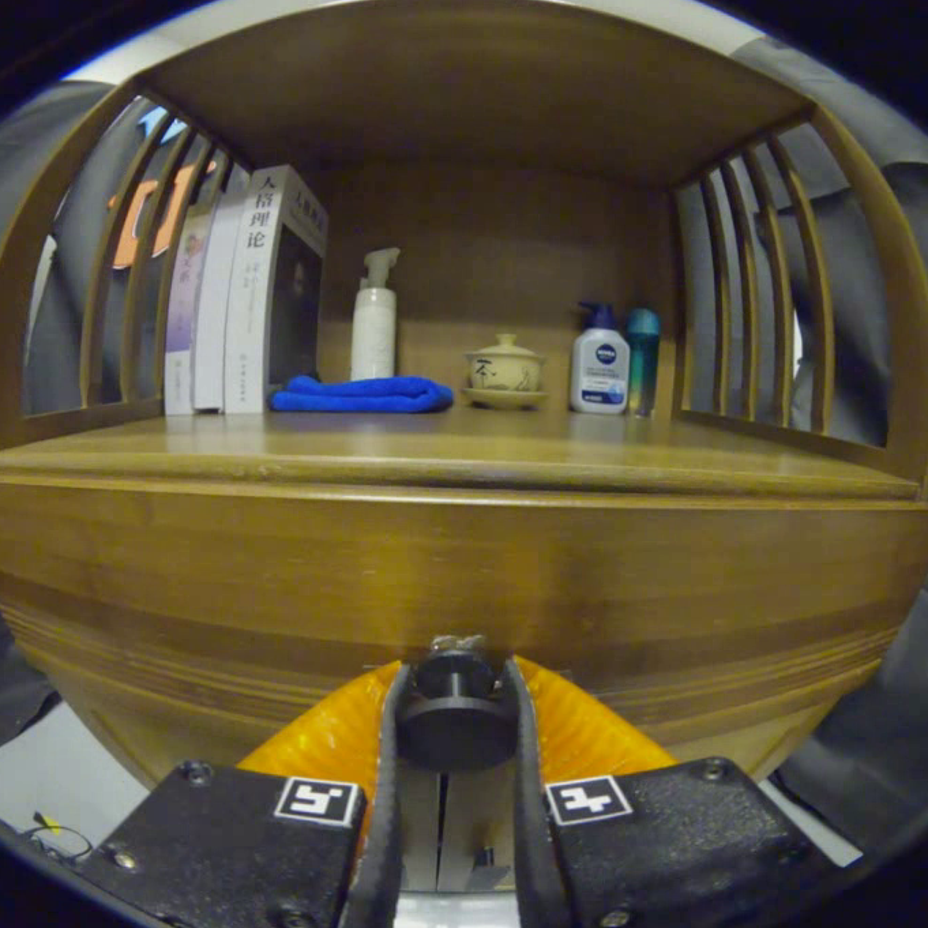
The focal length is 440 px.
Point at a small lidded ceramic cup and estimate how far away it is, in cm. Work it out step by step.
Pixel: (504, 371)
Edges: (468, 372), (543, 372)
Size in pixels = 543 - 468 = 75 px
True size ≈ 7.2 cm
Distance from the camera = focal length * true size / size in pixels = 440 * 7.2 / 75 = 42.2 cm
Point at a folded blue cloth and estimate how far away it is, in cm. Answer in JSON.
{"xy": [364, 394], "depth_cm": 33.5}
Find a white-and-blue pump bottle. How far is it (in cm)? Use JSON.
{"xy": [600, 360], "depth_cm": 42.9}
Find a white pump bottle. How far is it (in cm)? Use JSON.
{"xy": [374, 319], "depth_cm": 40.6}
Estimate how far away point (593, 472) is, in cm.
15.2
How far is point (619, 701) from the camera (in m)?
0.156
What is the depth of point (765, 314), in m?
0.292
